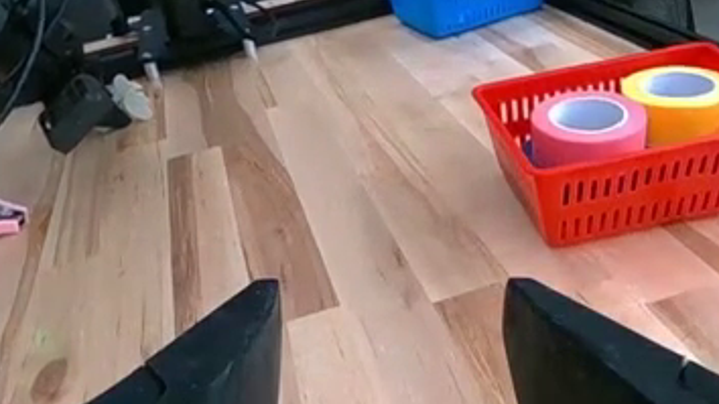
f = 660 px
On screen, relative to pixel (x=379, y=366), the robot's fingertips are higher.
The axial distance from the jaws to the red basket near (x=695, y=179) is 22cm.
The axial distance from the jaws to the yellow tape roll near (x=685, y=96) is 27cm.
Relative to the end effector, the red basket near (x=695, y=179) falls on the right.
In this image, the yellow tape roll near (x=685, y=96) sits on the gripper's right.
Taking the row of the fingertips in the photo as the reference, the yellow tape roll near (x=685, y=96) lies above it.
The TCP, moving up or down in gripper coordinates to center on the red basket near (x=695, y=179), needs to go 6cm down.
